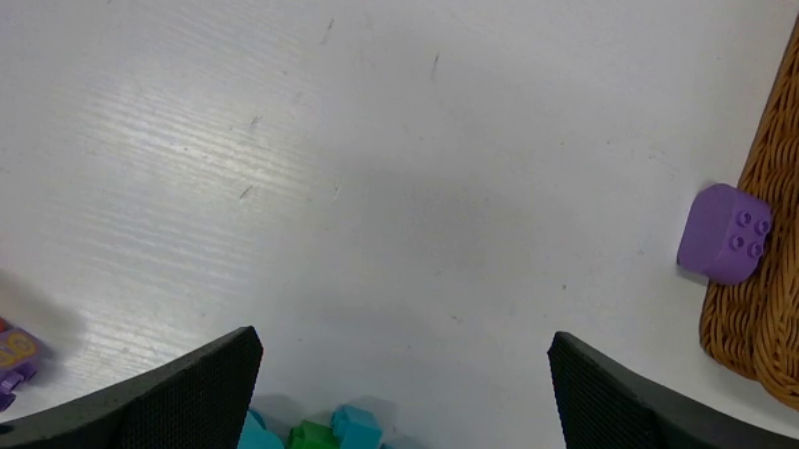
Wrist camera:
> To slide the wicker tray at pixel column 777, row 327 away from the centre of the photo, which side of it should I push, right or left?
left
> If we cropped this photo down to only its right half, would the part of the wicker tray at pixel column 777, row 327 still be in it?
yes
